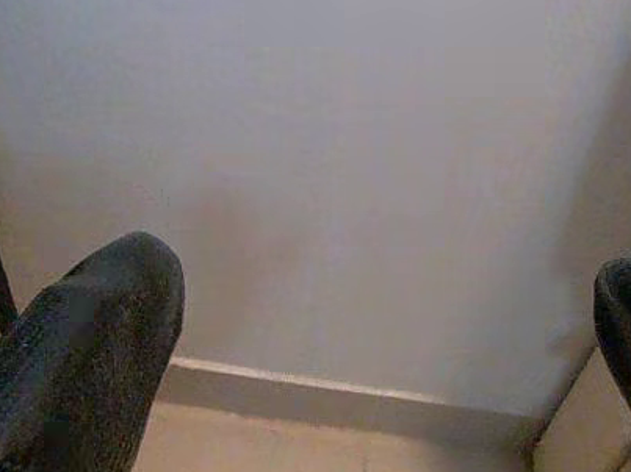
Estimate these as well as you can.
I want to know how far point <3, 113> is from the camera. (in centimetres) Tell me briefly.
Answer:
Roughly 64.9 cm.
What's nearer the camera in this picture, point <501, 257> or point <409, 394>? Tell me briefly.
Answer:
Point <501, 257> is the nearer one.
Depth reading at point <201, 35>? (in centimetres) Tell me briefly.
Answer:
Point <201, 35> sits about 57.5 cm away.
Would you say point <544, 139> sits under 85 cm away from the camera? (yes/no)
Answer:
yes
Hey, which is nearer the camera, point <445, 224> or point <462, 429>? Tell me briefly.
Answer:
It looks like point <445, 224> is nearer.
